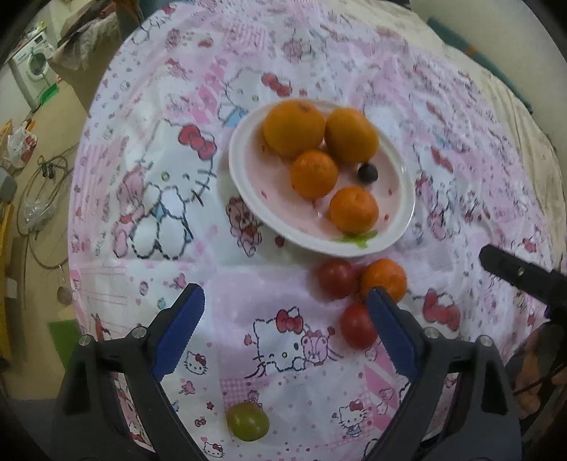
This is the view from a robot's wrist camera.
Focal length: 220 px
(1) is the small orange at pixel <353, 210> thinner than 90 millimeters across
Yes or no?
Solution: yes
(2) Where along the depth axis is the red fruit at pixel <335, 276>, counting from the camera?
Solution: Depth: 164 millimeters.
(3) How far is the red fruit at pixel <335, 276> from the green fruit at pixel <248, 413>?
Solution: Close to 124 millimeters.
